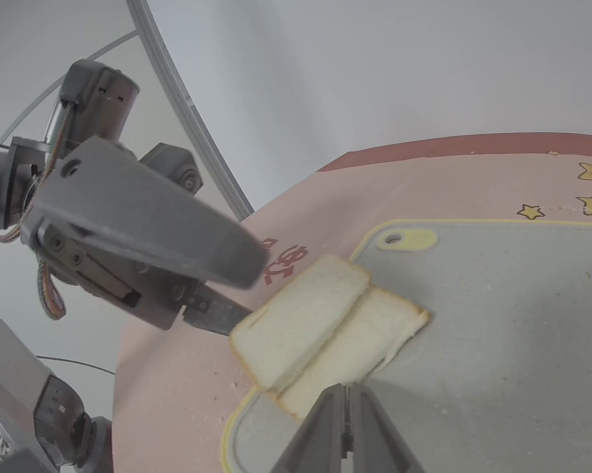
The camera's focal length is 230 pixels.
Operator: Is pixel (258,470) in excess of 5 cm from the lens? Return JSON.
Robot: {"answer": true}
